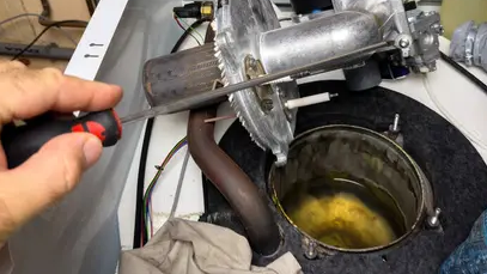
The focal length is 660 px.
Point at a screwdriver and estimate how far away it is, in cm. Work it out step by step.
Location: (111, 121)
Edges: (4, 146), (384, 46)
Span in pixels = √((384 - 4)² + (146 - 46)²) = 393 px
True span ≈ 26.7 cm
Distance = focal length × true span / span in pixels = 660 × 26.7 / 393 = 44.8 cm
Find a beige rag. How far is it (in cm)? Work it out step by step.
Location: (198, 265)
Edges: (119, 269), (293, 257)
Span in pixels = √((293 - 119)² + (269 - 257)²) = 174 px
True span ≈ 15.1 cm
Distance = focal length × true span / span in pixels = 660 × 15.1 / 174 = 57.3 cm
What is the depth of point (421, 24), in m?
0.67
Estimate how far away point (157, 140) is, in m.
0.69
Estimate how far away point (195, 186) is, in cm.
65.7
